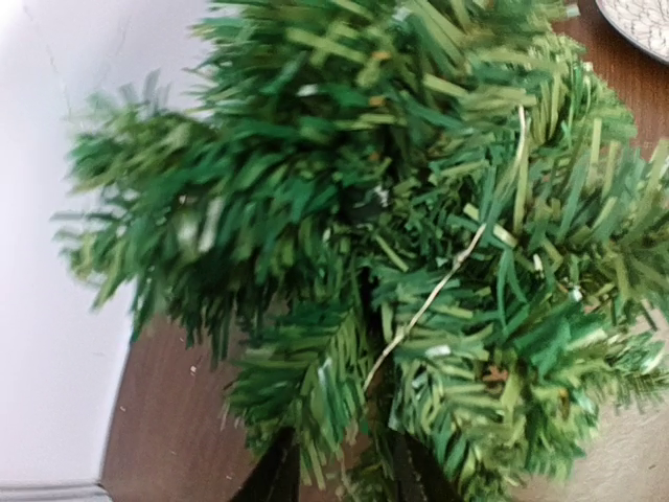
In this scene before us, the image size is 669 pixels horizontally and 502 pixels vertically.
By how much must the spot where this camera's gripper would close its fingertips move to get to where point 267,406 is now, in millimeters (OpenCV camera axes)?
(-24, -10, 4)

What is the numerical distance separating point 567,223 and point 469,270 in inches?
1.18

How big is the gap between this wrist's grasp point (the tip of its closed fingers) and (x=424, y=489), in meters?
0.04

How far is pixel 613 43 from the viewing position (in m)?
0.25

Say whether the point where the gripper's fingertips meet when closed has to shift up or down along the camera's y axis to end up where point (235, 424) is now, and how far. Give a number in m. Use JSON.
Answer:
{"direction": "down", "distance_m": 0.128}

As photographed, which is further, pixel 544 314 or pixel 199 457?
pixel 199 457

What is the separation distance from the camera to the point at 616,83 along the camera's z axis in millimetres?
246

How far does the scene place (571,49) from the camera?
0.08 metres

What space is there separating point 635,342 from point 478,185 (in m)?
0.09

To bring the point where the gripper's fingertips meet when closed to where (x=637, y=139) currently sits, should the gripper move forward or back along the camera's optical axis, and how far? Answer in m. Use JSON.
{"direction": "forward", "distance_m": 0.135}

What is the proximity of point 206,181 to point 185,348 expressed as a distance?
422mm

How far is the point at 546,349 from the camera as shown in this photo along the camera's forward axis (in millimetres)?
66

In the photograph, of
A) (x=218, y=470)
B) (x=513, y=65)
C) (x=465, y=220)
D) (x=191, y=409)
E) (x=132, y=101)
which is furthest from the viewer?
(x=132, y=101)

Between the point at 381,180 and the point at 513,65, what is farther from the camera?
the point at 381,180

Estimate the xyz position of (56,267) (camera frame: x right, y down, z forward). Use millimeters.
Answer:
(-419, 7, 397)

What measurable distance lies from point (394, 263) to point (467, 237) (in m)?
0.02

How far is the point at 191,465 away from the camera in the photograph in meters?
0.37

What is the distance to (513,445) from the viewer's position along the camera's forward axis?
64mm

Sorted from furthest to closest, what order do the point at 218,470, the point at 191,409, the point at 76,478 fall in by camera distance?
the point at 76,478 > the point at 191,409 > the point at 218,470

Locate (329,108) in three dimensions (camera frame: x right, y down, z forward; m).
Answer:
(-0.003, -0.031, 0.067)

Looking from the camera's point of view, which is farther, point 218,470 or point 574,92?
point 218,470

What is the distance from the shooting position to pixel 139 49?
39.6cm

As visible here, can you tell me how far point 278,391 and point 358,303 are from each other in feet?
0.12

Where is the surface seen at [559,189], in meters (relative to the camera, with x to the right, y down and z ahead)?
(0.046, -0.015, 0.064)

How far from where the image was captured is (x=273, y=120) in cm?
6.7

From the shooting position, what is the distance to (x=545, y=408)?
0.210ft

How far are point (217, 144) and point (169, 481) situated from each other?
0.51 m
